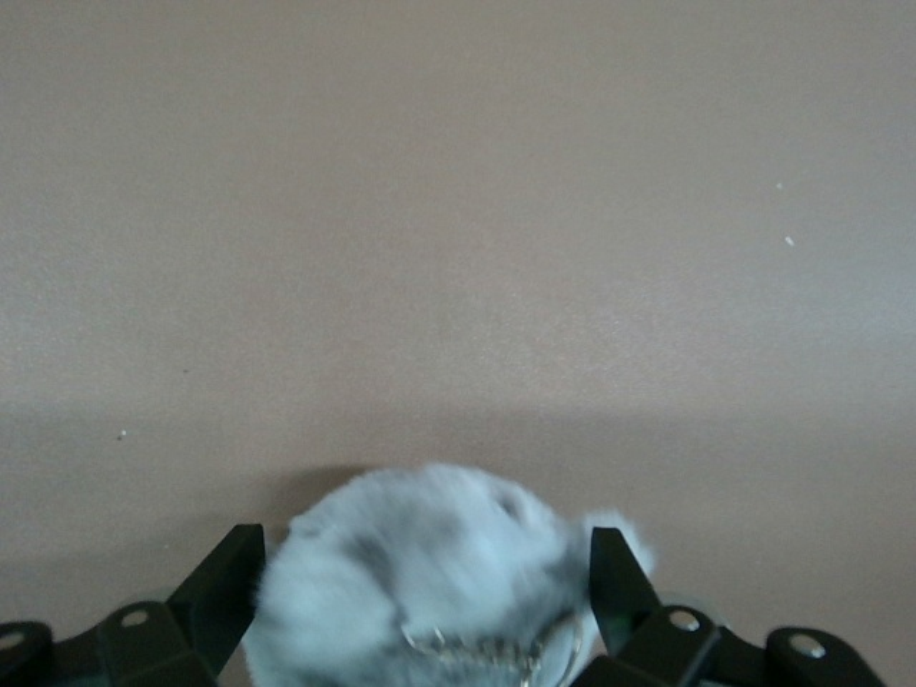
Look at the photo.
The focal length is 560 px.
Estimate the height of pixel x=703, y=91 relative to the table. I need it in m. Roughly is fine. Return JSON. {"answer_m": 0.00}
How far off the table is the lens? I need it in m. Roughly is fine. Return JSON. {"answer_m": 0.19}
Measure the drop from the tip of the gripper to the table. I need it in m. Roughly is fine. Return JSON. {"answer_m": 0.02}
